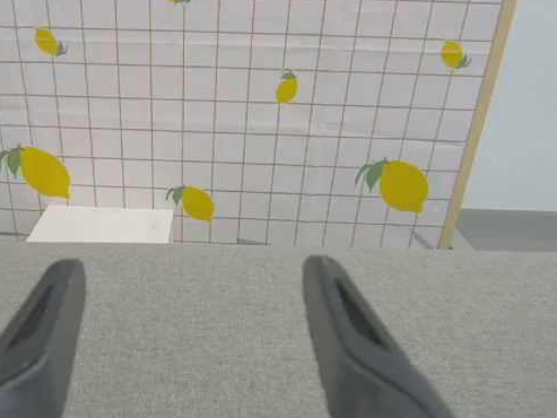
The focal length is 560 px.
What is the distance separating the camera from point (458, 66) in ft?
2.652

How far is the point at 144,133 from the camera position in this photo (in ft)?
2.634

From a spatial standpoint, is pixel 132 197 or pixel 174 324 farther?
pixel 132 197

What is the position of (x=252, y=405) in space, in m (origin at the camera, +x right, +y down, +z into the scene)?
(-0.013, 0.093, 0.263)

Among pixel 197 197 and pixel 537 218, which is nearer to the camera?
pixel 197 197

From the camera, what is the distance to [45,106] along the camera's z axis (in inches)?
30.17

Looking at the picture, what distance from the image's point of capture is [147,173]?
0.830 metres

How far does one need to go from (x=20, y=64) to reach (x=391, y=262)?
0.598 metres

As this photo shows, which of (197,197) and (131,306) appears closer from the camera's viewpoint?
(131,306)

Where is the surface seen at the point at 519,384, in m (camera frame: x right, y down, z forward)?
(0.119, 0.089, 0.301)

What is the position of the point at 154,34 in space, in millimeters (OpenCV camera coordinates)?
(-168, -236, 742)

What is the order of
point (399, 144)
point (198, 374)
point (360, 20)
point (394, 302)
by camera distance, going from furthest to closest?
point (399, 144) → point (360, 20) → point (394, 302) → point (198, 374)

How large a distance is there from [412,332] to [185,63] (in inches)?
21.71

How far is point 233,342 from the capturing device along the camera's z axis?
0.987 ft

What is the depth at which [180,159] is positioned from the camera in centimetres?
82.7

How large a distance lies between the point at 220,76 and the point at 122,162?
0.194m

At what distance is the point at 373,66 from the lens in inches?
31.31

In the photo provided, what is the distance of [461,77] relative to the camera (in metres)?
0.814

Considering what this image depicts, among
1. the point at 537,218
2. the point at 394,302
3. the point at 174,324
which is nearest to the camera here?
the point at 174,324

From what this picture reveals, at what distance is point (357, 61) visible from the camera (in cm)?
79.0

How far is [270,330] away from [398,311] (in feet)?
0.261

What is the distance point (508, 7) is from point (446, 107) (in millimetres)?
140

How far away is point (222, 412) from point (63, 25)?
0.635m
